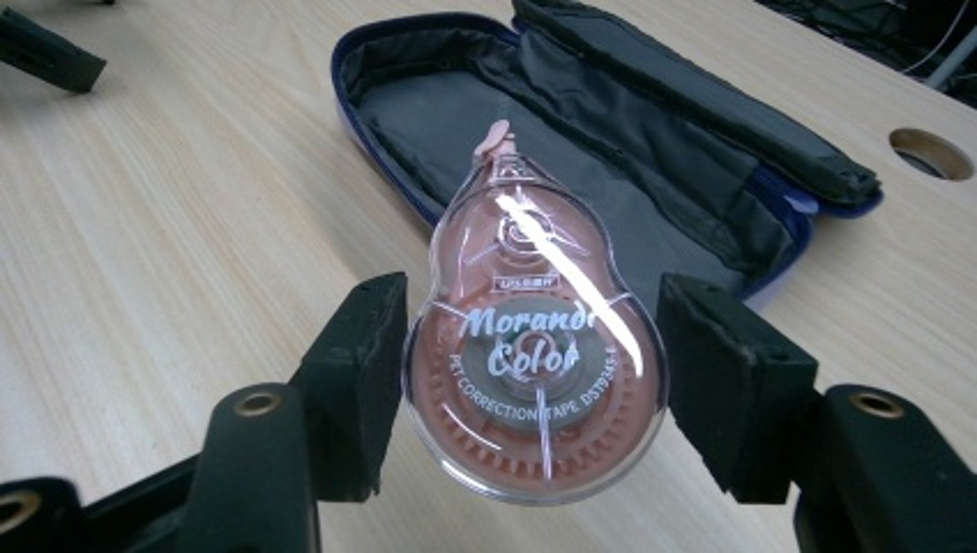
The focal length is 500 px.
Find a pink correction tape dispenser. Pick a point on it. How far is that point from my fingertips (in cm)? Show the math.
Where the fingertips would meet: at (527, 305), depth ≈ 11.2 cm
Pink correction tape dispenser: at (538, 383), depth ≈ 8.4 cm
Forward = object depth − fingertip depth = 8.4 − 11.2 = -2.8 cm
Right of the fingertips ≈ 0.0 cm
Down from the fingertips ≈ 1.1 cm
Straight-line distance = √(forward² + right² + down²) = √((-2.8)² + 0.0² + 1.1²) = 3.0 cm
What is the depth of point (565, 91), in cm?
28.0
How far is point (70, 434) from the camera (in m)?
0.164
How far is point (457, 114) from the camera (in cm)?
27.0
